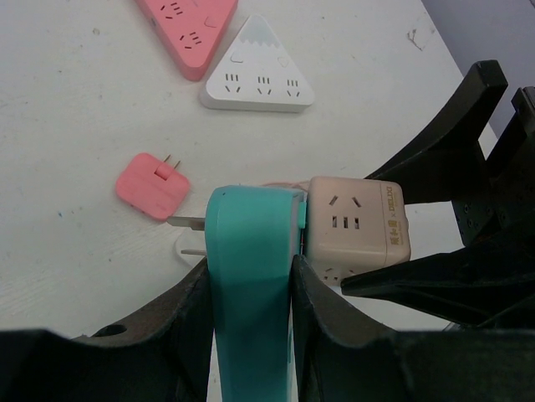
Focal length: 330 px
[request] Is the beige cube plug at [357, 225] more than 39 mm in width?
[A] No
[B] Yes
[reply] B
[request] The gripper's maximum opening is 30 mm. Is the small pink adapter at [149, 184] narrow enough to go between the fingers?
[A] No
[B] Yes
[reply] A
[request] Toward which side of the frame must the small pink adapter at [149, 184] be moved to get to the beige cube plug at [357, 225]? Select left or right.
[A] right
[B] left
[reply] A
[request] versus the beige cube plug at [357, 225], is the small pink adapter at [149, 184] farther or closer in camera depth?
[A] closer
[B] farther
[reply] B
